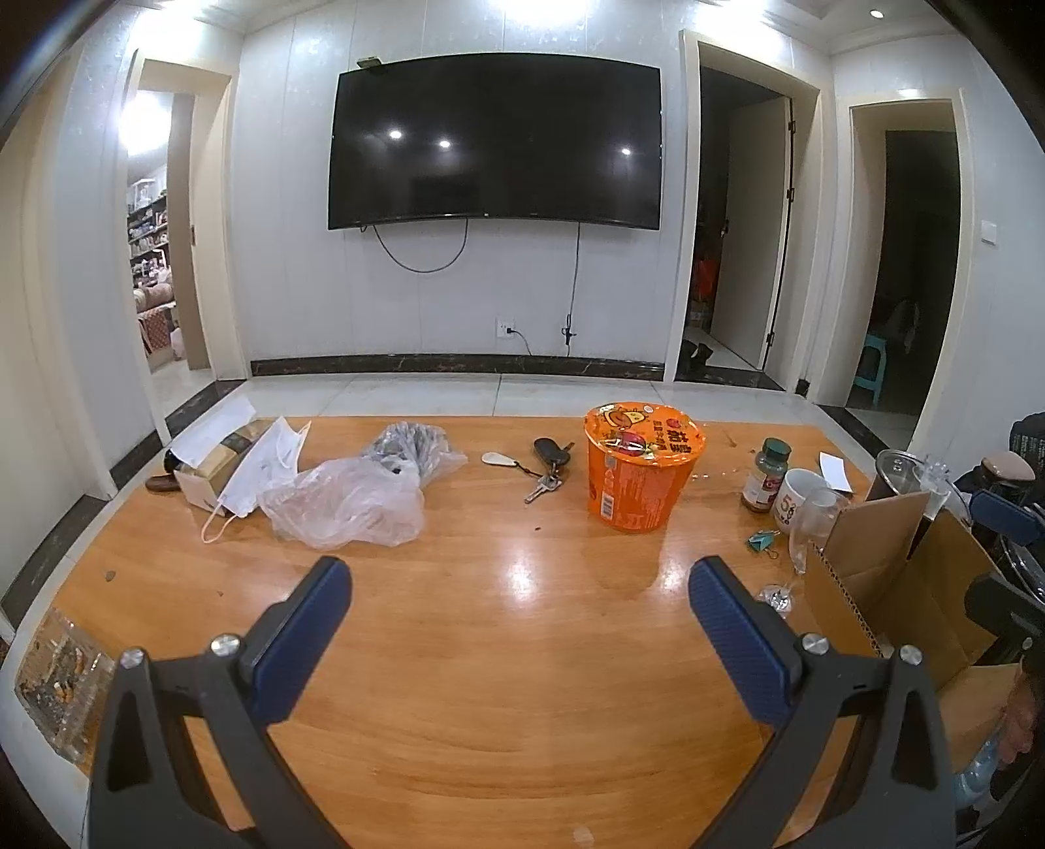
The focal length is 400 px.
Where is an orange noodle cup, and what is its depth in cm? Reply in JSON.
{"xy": [642, 462], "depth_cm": 38.2}
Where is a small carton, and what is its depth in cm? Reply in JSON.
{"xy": [219, 458], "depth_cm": 42.3}
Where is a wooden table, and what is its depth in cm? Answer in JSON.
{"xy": [497, 654], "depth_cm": 30.7}
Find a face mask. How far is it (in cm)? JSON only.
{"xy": [262, 471], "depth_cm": 46.7}
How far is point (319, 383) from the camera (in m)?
2.001
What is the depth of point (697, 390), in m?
2.050
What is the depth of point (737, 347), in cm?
267.7
